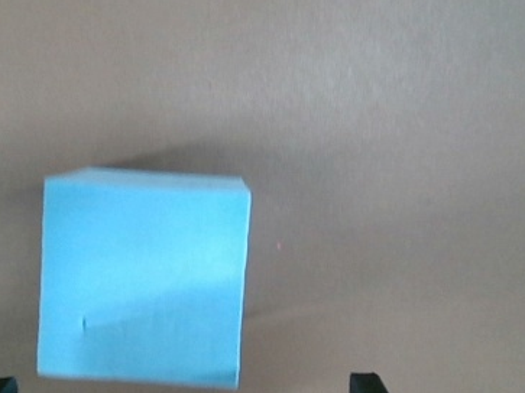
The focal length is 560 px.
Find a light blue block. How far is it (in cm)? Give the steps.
Pixel: (142, 247)
Edge pixels: (42, 270), (243, 283)
Span in pixels = sqrt((243 - 42)**2 + (283 - 270)**2) = 201 px
Real span ~ 6.2 cm
Depth = focal length * real span / span in pixels = 560 * 6.2 / 201 = 17.3 cm
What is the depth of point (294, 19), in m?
0.218
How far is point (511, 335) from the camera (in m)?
0.231
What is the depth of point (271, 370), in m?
0.230
